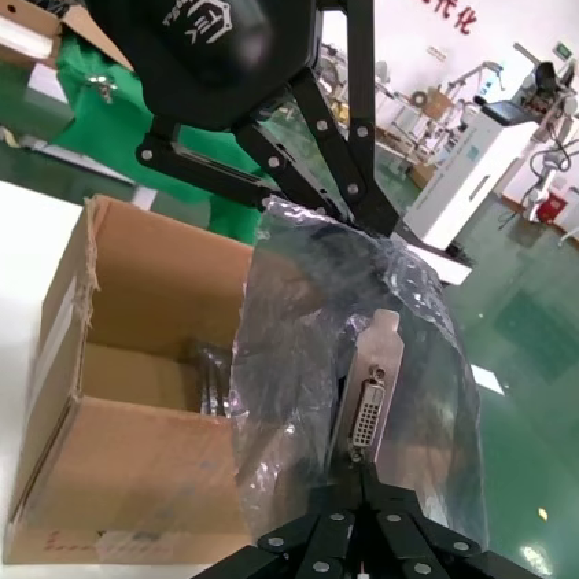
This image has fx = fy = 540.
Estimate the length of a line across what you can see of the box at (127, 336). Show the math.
True size ≈ 29.2 cm
Edges: (127, 205), (127, 563)
Size in pixels = 563 − 205 = 358 px
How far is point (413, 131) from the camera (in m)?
5.671
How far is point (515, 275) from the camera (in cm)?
480.7
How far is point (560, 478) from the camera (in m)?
2.399
